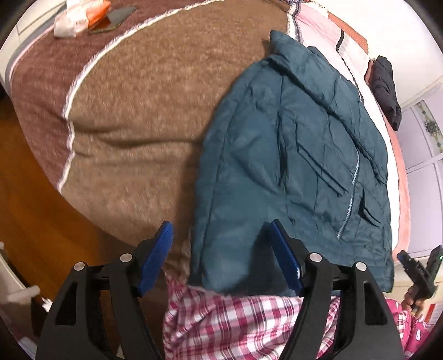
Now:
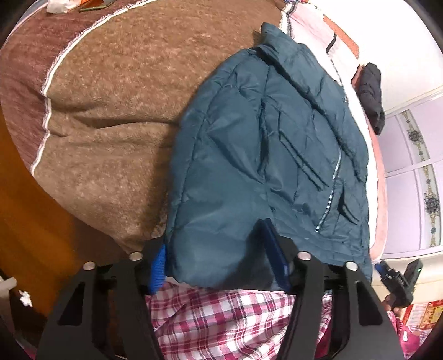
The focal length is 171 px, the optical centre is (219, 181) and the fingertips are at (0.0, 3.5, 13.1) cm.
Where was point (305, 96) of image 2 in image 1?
[320, 103]
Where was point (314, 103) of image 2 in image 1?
[329, 109]
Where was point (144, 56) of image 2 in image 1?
[161, 77]
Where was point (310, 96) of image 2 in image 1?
[325, 102]
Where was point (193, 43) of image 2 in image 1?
[206, 60]
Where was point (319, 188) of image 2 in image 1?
[339, 194]
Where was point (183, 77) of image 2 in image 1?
[201, 96]
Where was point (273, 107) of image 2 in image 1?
[290, 119]
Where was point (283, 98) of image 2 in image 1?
[299, 108]
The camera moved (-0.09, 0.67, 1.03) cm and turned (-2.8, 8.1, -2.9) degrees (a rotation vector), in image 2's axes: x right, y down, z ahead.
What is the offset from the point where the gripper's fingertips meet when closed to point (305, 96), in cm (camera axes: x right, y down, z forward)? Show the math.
In image 1: (320, 103)
Lens distortion: too large to triangulate
Depth ≈ 23.0 cm
Right of the camera ≈ 14.2 cm
Down from the camera ≈ -13.9 cm
Offset = (right, down, depth) − fingertips = (14.2, -13.9, 23.0) − (0.0, 3.5, 13.1) = (14.2, -17.4, 9.9) cm
Is that point where the fingertips would close? no
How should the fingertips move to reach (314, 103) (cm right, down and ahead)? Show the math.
In image 1: (329, 109)
Lens distortion: too large to triangulate
Depth ≈ 23.4 cm
Right of the camera ≈ 15.9 cm
Down from the camera ≈ -13.1 cm
Offset = (right, down, depth) − fingertips = (15.9, -13.1, 23.4) − (0.0, 3.5, 13.1) = (15.9, -16.6, 10.3) cm
Is that point where the fingertips would close? no
